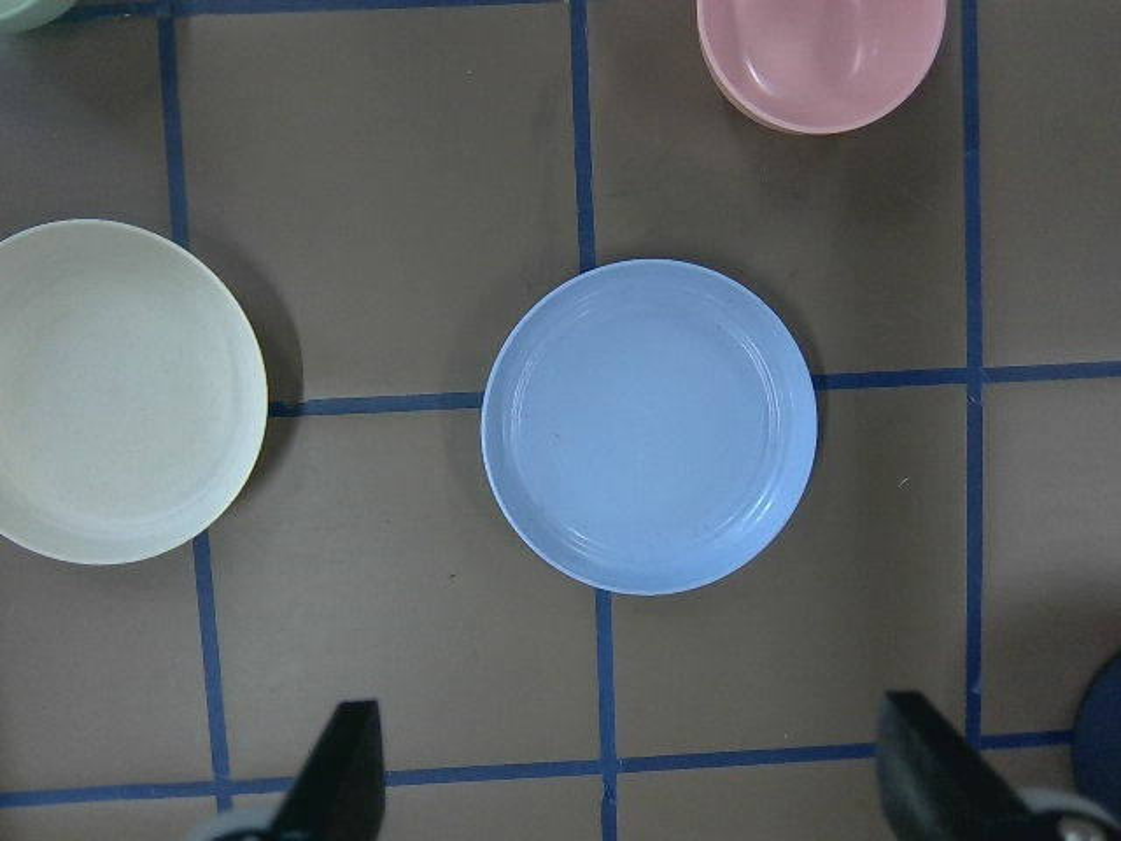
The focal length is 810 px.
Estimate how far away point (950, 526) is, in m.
0.52
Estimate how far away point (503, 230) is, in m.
0.49
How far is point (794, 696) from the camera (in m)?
0.52
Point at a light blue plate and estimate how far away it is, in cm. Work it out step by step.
Pixel: (648, 428)
Endpoints: (480, 427), (817, 427)
Size in pixels = 817 − 480 = 337 px
True size ≈ 20.2 cm
Distance = focal length × true size ÷ size in pixels = 810 × 20.2 ÷ 337 = 48.6 cm
